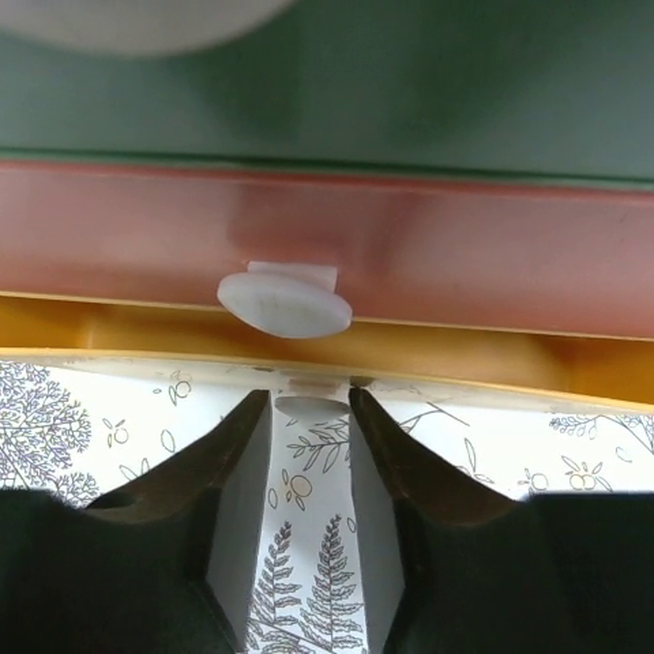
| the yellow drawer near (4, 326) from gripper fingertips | 4 inches |
